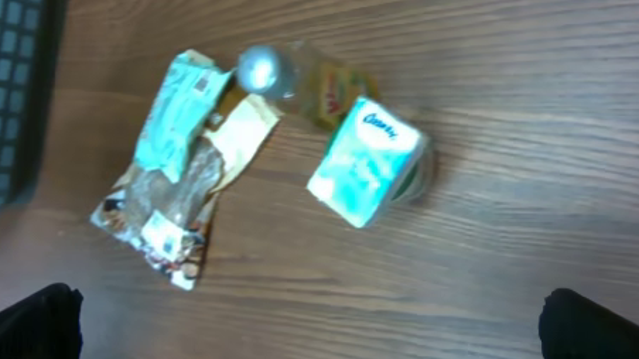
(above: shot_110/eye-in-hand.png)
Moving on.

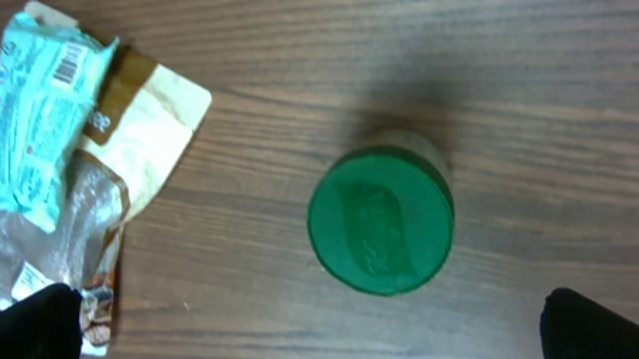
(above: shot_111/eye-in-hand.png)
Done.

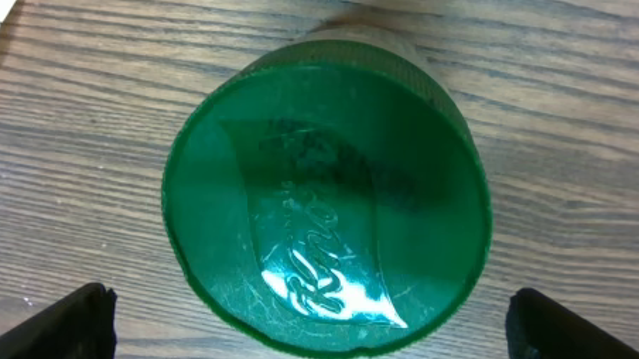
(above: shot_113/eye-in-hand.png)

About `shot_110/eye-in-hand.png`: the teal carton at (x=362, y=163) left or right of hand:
right
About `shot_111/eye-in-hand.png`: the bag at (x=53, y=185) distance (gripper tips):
25cm
